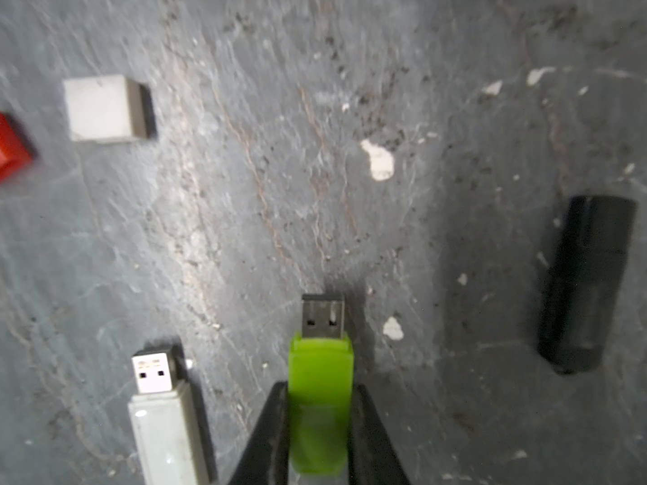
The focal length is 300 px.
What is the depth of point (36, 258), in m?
0.10
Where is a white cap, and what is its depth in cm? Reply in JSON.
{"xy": [101, 107], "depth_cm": 8.6}
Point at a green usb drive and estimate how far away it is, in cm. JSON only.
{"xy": [319, 375], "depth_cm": 8.7}
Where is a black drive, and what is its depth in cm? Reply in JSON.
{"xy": [579, 281], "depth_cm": 9.2}
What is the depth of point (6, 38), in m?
0.09
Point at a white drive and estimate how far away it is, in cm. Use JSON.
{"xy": [160, 403], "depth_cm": 10.2}
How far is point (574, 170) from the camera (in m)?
0.09
